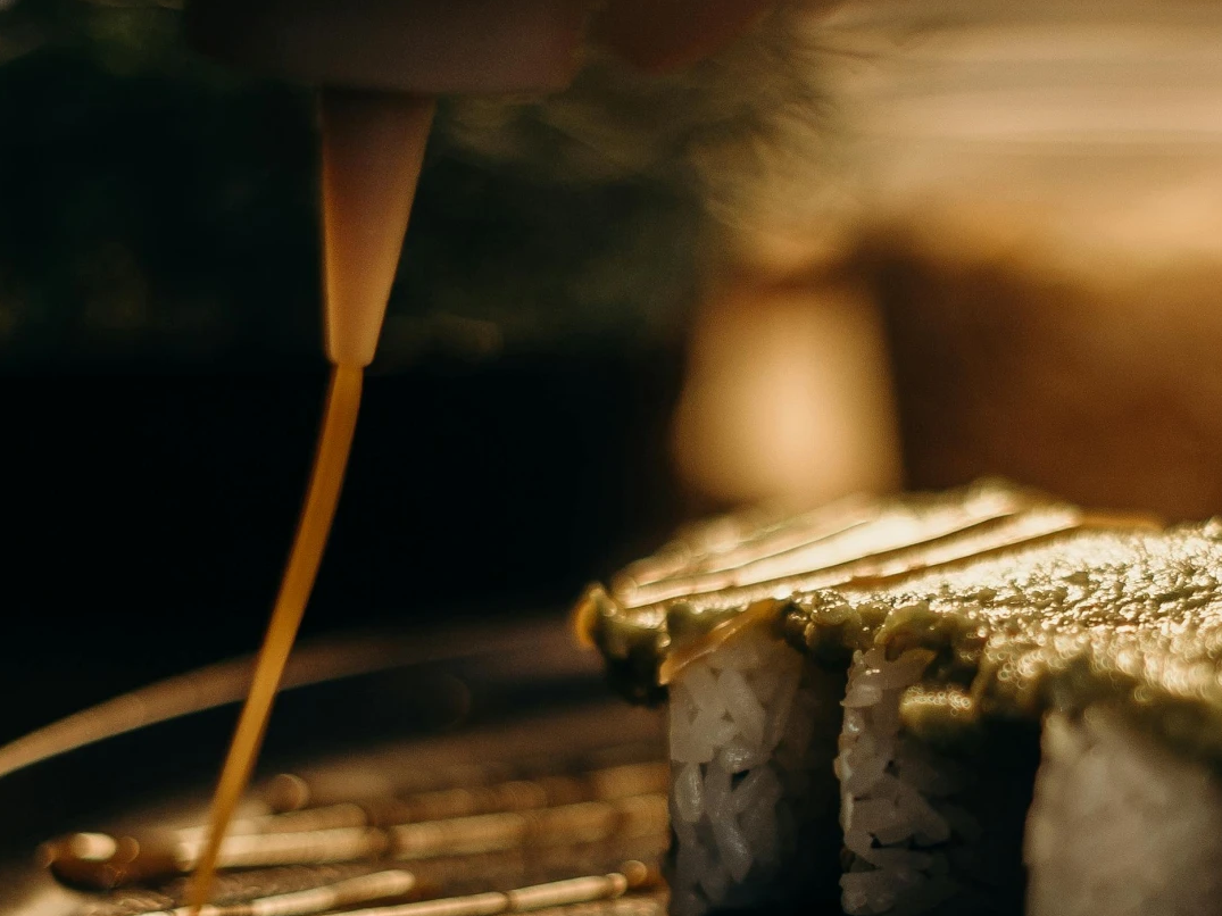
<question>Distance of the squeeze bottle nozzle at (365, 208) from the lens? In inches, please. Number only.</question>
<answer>13.9</answer>
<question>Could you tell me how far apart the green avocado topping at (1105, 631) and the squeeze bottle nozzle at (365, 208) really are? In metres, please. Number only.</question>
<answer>0.104</answer>
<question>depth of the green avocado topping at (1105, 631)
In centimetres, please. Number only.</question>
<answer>37.4</answer>
